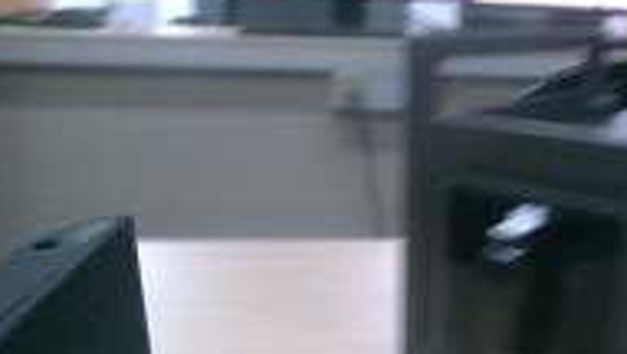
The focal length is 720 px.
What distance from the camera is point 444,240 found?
0.839 ft

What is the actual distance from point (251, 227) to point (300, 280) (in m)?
1.330

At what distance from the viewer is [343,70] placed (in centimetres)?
164.7

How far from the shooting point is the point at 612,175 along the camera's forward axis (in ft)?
0.694

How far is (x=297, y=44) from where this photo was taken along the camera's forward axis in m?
1.634

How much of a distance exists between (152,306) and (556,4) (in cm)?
175.8

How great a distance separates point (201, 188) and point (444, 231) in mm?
1476

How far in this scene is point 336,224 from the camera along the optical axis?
5.697 feet

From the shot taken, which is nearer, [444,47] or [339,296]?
[444,47]

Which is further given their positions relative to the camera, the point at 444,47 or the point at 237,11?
the point at 237,11

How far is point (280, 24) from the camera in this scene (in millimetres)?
2036

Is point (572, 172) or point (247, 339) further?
point (247, 339)

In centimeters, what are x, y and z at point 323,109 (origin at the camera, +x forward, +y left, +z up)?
(166.7, -2.8, 15.5)

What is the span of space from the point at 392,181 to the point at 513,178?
4.867ft

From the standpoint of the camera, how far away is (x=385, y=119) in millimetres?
1680

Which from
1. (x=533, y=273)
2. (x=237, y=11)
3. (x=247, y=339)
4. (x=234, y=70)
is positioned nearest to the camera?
(x=533, y=273)

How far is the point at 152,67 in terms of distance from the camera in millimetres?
1615

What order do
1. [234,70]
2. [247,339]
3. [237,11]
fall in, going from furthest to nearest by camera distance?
1. [237,11]
2. [234,70]
3. [247,339]

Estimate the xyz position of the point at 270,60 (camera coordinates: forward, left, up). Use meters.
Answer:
(1.632, 0.089, 0.260)

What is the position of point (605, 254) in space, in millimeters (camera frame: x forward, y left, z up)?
(213, -91, -24)

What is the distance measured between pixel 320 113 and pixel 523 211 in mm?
1446

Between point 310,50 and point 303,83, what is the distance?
0.075 meters

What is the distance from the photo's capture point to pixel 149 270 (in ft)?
1.412
